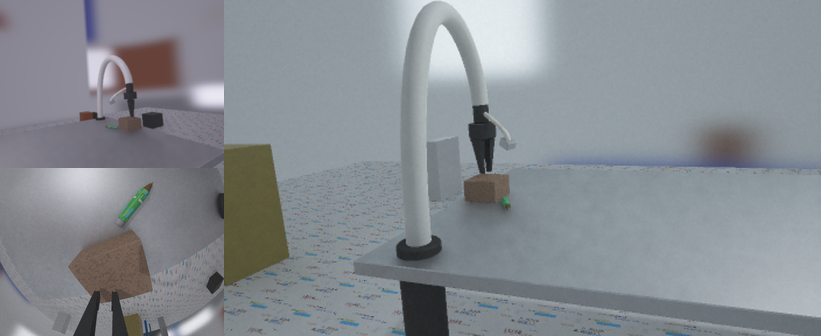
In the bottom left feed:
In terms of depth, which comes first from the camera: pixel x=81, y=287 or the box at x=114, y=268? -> the box at x=114, y=268
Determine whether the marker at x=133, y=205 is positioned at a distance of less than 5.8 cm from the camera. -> no
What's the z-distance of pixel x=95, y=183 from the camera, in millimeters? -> 126 mm
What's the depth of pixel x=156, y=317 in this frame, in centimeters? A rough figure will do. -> 170 cm
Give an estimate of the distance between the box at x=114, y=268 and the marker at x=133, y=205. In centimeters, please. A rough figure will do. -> 10 cm
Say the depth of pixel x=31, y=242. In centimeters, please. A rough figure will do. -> 18 cm
